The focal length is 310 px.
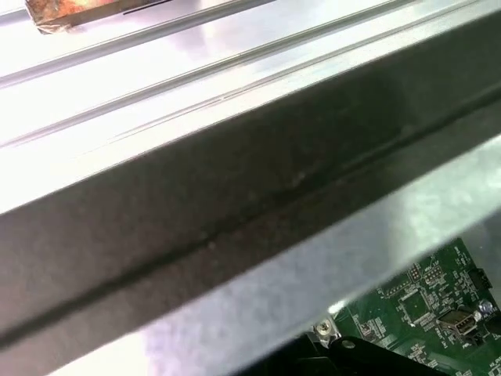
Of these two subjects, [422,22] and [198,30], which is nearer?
[198,30]

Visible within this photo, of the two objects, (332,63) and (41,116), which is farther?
(332,63)

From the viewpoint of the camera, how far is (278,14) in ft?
0.738

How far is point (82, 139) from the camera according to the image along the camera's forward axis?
0.189 metres

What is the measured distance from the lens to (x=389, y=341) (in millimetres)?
179

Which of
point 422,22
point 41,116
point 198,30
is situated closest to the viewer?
point 41,116

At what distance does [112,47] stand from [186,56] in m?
0.048

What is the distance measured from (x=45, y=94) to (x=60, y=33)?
0.141 ft

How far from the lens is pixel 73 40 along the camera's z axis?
199 mm

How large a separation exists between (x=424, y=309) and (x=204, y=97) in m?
0.191

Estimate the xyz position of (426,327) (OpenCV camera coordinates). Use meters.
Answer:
(0.107, 0.081, 0.184)

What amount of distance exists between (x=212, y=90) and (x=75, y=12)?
0.320ft

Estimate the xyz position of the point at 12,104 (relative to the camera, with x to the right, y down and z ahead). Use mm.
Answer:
(-143, -53, 185)

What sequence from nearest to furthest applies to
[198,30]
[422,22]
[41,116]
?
1. [41,116]
2. [198,30]
3. [422,22]

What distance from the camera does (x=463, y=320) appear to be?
6.92 inches

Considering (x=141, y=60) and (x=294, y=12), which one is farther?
(x=294, y=12)

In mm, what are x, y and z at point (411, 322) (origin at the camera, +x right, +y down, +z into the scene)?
(97, 78, 183)

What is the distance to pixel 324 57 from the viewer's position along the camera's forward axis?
22.2 cm

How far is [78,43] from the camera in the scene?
199mm

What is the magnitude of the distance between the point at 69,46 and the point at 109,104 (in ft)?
0.159

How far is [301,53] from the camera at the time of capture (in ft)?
0.721

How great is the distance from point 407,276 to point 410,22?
0.192 metres

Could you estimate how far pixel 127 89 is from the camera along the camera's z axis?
198mm
